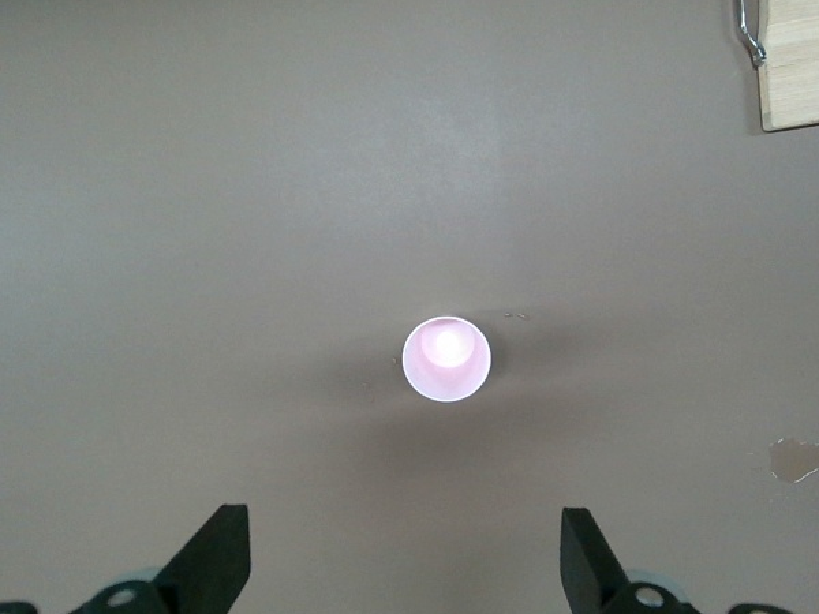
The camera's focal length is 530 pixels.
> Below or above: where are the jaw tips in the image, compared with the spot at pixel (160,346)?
Below.
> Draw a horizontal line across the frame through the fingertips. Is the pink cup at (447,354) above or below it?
Above.
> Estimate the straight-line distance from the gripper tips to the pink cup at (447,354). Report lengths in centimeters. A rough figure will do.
Approx. 38 centimeters.
